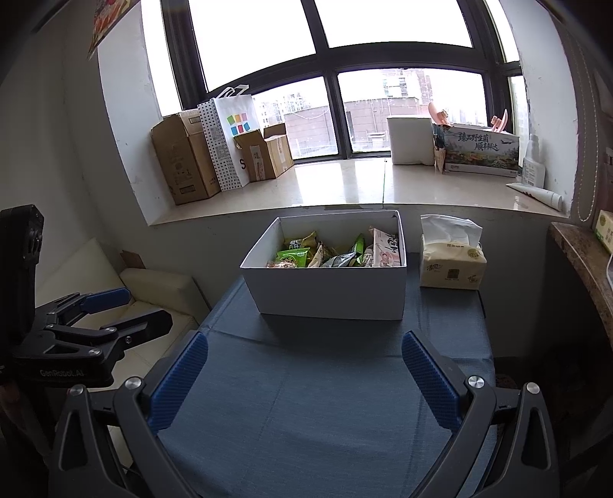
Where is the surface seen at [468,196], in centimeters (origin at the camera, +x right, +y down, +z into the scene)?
(41.1, -16.9, 45.7)

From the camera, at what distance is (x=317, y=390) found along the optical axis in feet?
1.041

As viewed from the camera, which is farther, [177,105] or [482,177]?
[177,105]

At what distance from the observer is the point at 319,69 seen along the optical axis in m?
0.739

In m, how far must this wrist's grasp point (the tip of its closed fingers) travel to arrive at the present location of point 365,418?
0.235

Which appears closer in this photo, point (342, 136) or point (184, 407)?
point (184, 407)

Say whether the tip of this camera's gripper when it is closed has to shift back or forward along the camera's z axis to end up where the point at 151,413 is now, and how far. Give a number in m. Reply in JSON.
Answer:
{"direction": "back", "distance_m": 0.072}

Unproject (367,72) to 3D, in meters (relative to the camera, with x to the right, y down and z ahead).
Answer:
(0.273, -0.808, 0.715)

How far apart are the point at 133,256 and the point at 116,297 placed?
3.764ft

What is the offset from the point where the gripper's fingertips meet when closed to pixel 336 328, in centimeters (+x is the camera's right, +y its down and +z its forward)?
(6.1, 7.7, 28.1)

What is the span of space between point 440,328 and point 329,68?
3.332 feet

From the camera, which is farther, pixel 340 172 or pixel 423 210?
pixel 340 172

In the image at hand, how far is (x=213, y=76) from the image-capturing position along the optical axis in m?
0.893

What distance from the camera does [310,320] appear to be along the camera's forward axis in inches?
17.31

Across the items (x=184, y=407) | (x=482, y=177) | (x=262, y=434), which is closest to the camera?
(x=262, y=434)

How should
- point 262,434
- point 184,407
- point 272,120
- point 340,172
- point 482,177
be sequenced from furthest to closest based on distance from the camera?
1. point 272,120
2. point 340,172
3. point 482,177
4. point 184,407
5. point 262,434

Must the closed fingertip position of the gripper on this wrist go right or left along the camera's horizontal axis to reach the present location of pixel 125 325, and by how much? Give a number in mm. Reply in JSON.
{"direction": "left", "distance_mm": 112}

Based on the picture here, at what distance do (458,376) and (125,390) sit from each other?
12.5 centimetres

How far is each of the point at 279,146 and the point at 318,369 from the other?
87.7cm

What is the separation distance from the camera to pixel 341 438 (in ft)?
0.814

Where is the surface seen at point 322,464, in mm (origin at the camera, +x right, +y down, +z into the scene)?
(26, 255, 220)

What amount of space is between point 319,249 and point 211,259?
496mm

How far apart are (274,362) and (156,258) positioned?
2.923 feet

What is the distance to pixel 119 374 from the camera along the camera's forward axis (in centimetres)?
67.5

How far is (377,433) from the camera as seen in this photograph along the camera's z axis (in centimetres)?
24.0

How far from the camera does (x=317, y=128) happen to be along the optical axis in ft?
3.117

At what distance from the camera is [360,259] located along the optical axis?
43.7cm
